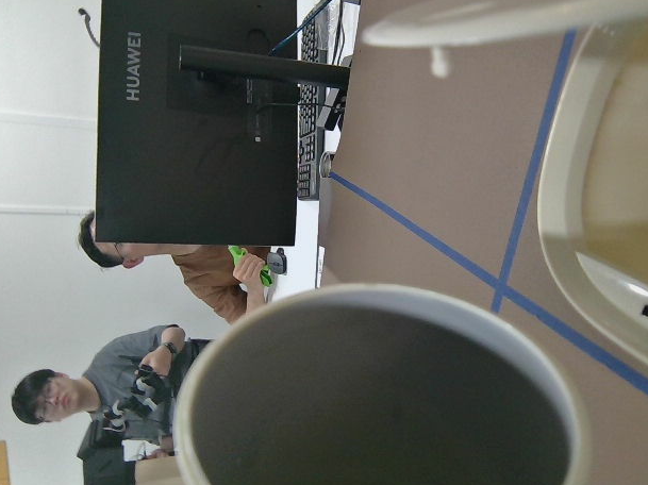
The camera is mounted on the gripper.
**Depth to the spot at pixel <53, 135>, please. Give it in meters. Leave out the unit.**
2.326

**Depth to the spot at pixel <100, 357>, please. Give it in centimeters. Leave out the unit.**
201.5

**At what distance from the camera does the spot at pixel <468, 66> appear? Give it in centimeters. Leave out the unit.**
46.1

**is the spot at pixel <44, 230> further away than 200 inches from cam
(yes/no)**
No

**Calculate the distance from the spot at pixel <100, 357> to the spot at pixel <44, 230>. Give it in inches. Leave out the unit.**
31.9

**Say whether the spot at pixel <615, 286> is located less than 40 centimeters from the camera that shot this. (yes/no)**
Yes

